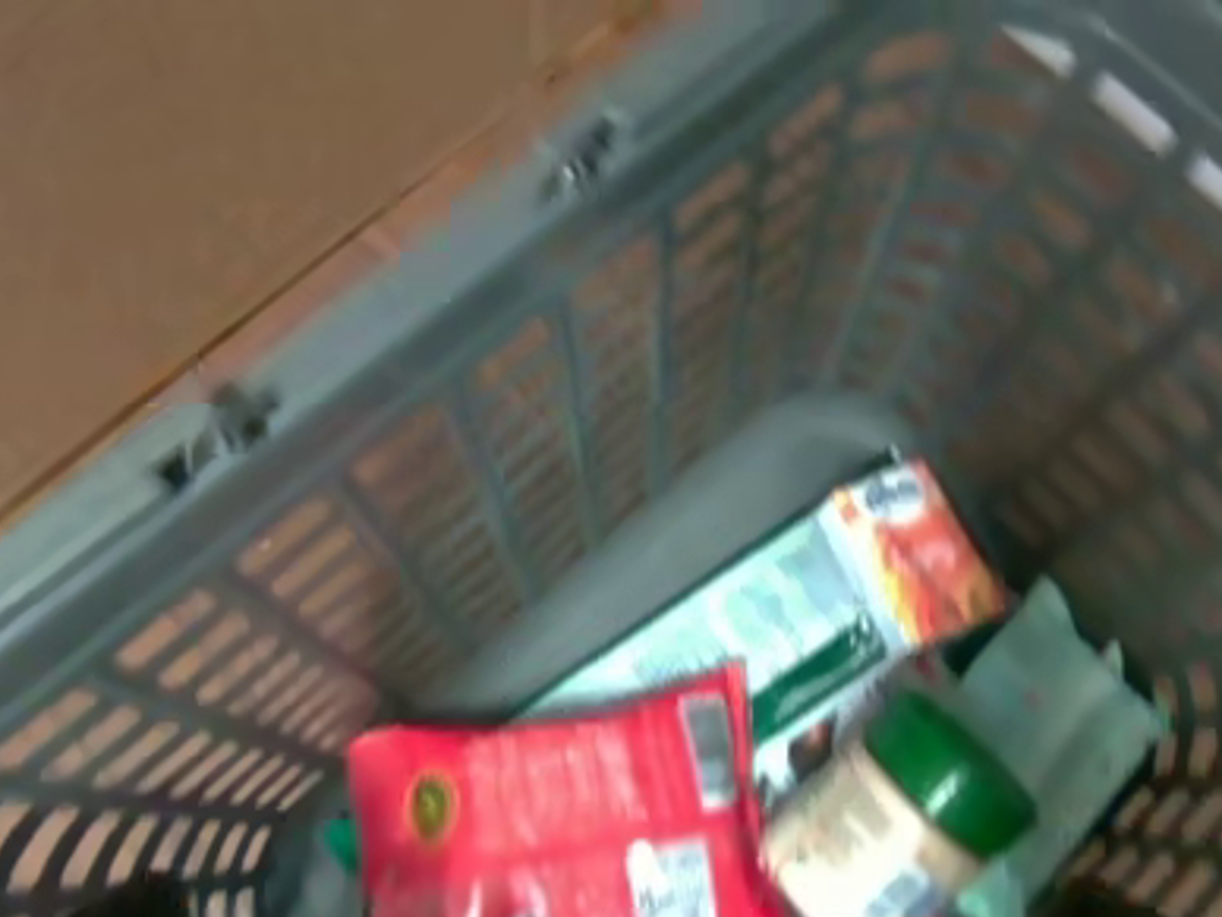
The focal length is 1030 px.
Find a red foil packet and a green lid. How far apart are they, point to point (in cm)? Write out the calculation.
Red foil packet: pixel (555, 833), depth ~ 39.4 cm
Green lid: pixel (933, 757), depth ~ 36.1 cm
Gap across the image ~ 14.0 cm
Depth gap = 39.4 - 36.1 = 3.3 cm
Distance = sqrt(gap across the image**2 + depth gap**2) = sqrt(14.0**2 + 3.3**2) = 14.4 cm
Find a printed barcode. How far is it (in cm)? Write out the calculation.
Pixel: (703, 710)
Edges: (701, 698), (726, 805)
Size in the image = sqrt((726 - 701)**2 + (805 - 698)**2) = 110 px
Real size ~ 4.4 cm
Distance from the camera = focal length * real size / size in the image = 1030 * 4.4 / 110 = 41.2 cm
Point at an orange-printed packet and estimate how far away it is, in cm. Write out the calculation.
Pixel: (892, 524)
Edges: (862, 480), (958, 633)
Size in the image = sqrt((958 - 862)**2 + (633 - 480)**2) = 181 px
Real size ~ 7.5 cm
Distance from the camera = focal length * real size / size in the image = 1030 * 7.5 / 181 = 42.7 cm
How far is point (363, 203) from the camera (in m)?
0.513
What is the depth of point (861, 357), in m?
0.446
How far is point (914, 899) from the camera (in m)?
0.361
